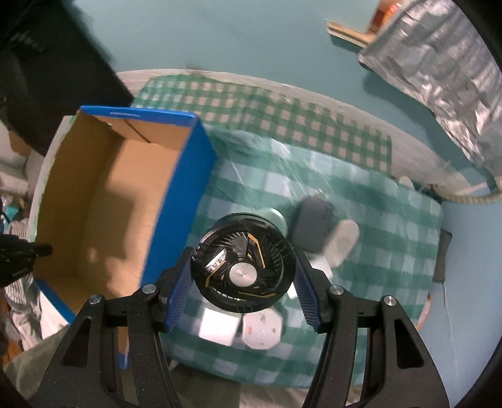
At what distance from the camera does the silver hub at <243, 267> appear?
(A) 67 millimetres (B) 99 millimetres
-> B
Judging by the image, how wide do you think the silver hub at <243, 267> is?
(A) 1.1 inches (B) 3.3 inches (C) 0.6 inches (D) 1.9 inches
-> C
